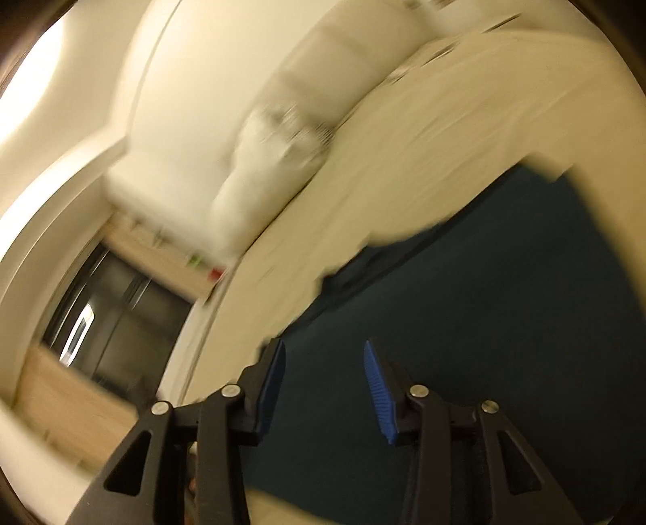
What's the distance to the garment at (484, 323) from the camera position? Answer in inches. 5.5
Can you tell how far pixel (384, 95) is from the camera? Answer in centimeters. 89.1
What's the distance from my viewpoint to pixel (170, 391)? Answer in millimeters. 2083
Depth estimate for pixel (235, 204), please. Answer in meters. 1.223
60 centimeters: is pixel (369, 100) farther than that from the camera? Yes.
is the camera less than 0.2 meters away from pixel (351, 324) No.
